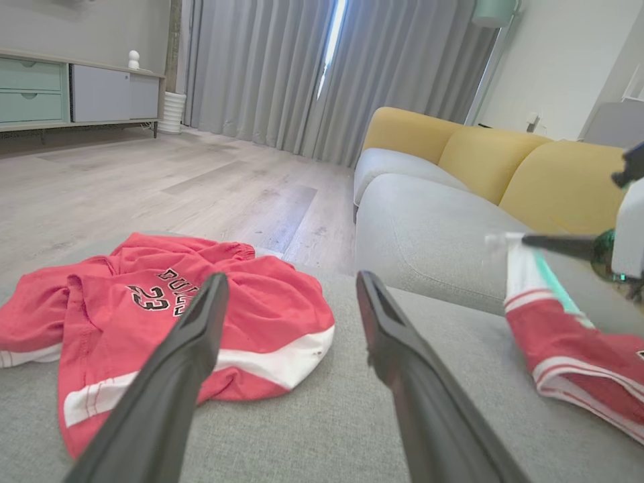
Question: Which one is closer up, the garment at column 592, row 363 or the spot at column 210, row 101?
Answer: The garment at column 592, row 363.

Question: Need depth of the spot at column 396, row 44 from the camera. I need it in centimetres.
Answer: 321.8 cm.

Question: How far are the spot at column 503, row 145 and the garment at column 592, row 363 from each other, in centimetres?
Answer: 167.7 cm.

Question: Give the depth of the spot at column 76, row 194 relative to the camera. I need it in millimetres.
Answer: 1288 mm.

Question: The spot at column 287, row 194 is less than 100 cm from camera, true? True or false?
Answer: False.

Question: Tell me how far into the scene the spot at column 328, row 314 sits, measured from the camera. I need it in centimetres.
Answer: 28.0 cm.

